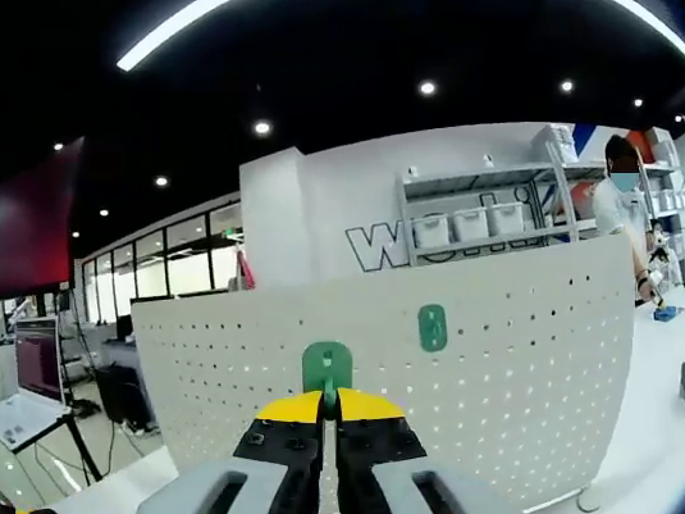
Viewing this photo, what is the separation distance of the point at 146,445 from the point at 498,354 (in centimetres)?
243.5

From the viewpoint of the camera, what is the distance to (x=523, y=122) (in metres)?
2.395

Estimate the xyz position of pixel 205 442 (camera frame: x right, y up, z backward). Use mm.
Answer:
(-205, -282, -301)

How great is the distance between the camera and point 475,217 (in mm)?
1970

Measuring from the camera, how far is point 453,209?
253.0 cm

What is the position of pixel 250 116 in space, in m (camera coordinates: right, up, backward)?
(-1.021, 1.607, -2.645)

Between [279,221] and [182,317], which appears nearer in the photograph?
[182,317]

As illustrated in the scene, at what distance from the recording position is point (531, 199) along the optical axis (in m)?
2.324

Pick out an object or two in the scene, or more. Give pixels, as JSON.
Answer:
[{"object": "laptop", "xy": [26, 415]}]

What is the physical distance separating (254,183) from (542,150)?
10.366 ft

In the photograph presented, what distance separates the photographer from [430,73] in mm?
2223

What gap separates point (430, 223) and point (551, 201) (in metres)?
1.554

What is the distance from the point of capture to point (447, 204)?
2.539 metres

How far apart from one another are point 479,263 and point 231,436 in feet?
1.220

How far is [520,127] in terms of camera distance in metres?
2.407

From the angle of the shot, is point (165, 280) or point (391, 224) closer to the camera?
point (391, 224)

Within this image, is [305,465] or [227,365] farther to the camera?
[227,365]

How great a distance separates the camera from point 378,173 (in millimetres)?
2751
